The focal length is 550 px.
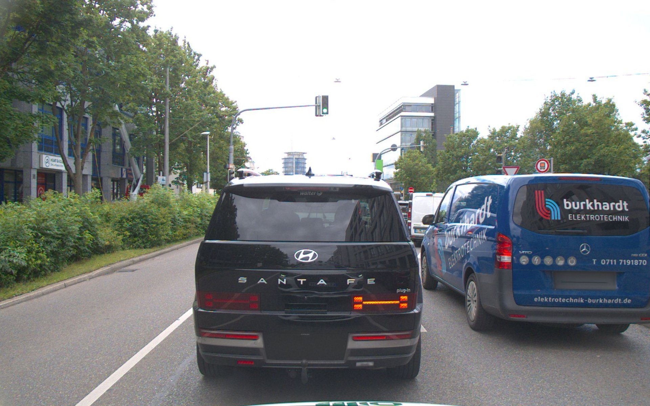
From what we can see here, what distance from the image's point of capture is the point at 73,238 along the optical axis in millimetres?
11726

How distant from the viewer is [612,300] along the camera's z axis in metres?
5.67

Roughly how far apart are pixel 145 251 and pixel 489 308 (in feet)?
39.1

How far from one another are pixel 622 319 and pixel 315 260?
3725 millimetres

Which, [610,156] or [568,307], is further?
[610,156]

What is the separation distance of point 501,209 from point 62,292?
8.00 m

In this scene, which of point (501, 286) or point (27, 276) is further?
point (27, 276)

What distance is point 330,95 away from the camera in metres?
26.8

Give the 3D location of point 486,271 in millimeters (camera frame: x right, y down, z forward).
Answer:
(1794, 779, 6258)

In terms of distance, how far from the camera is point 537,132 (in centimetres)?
6080

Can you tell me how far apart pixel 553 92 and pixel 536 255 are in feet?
205

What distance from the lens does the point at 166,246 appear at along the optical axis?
17.9 metres

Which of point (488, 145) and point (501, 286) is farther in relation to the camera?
point (488, 145)

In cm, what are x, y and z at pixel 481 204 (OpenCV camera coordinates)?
(189, 6, 680)

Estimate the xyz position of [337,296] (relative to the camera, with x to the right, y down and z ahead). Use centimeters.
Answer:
(5, 63, 375)

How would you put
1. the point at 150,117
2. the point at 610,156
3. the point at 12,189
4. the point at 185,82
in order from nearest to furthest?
the point at 12,189 → the point at 610,156 → the point at 150,117 → the point at 185,82

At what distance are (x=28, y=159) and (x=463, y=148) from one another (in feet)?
156

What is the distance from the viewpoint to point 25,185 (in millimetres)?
34026

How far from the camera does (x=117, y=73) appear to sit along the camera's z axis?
29.4 meters

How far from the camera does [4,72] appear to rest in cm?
1984

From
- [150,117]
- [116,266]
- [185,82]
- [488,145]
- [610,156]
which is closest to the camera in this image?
[116,266]

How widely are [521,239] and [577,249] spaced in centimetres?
57

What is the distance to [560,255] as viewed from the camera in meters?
5.67
